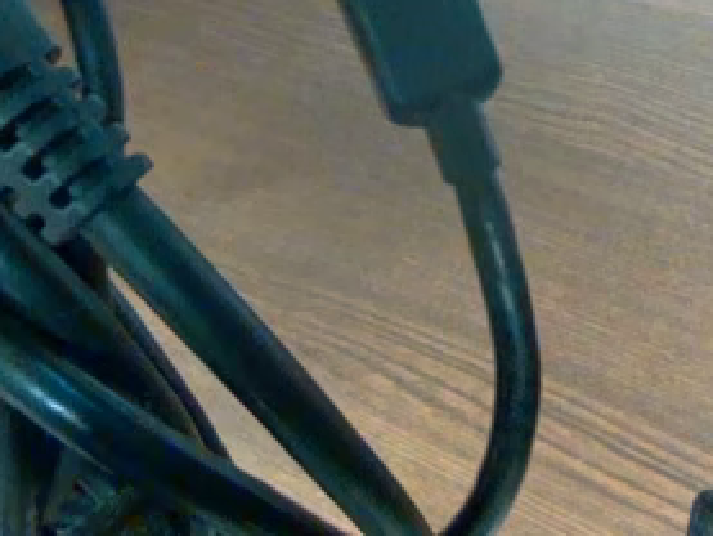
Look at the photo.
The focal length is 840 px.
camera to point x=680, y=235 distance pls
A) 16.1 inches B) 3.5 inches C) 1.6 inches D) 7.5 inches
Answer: A)
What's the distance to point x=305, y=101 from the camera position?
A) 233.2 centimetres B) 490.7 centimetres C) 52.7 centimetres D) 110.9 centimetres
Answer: C)
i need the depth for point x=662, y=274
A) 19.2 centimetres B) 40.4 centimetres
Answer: B)
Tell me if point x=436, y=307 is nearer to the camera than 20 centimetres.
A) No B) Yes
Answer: A)
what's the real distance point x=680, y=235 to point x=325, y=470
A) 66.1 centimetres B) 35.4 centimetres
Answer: B)
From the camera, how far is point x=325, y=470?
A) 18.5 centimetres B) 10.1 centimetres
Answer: B)
